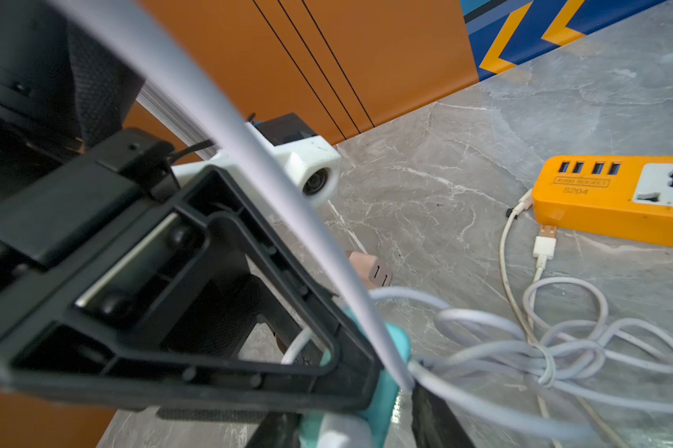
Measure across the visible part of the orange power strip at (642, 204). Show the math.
Physical size: about 5.7 cm
Opposite edges: (642, 241), (644, 156)
Apparent size = sqrt((644 - 642)^2 + (241 - 156)^2) = 85 px
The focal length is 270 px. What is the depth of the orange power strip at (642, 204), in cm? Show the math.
Distance = focal length * physical size / apparent size = 270 * 5.7 / 85 = 18.1 cm
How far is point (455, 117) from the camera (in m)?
0.395
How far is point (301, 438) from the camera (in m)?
0.076
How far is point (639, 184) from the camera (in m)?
0.187
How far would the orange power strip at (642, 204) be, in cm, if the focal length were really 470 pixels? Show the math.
Distance = focal length * physical size / apparent size = 470 * 5.7 / 85 = 31.5 cm
